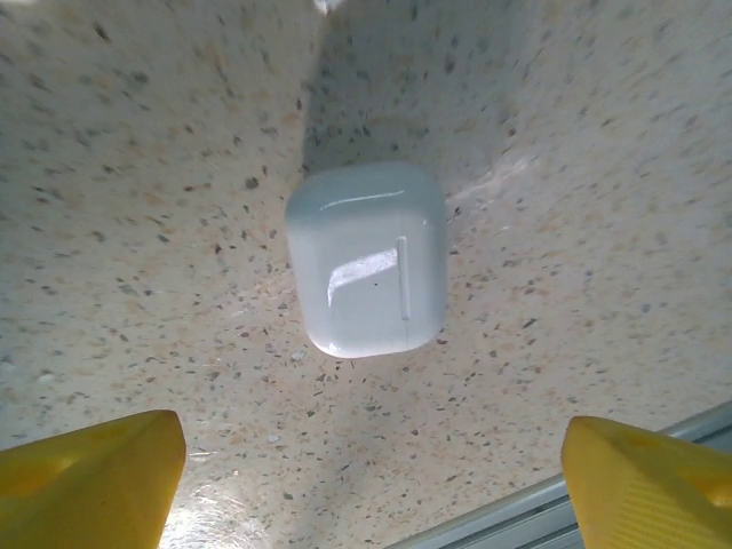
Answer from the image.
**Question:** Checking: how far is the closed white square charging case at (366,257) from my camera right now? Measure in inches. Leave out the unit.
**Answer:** 4.7

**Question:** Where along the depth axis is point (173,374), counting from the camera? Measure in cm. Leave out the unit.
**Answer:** 15.1

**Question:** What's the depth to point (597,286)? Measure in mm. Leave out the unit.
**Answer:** 162

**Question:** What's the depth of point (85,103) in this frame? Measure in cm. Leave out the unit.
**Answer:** 10.9

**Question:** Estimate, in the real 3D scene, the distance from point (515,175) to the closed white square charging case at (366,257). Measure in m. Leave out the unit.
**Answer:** 0.055

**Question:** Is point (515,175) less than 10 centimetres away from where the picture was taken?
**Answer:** nope

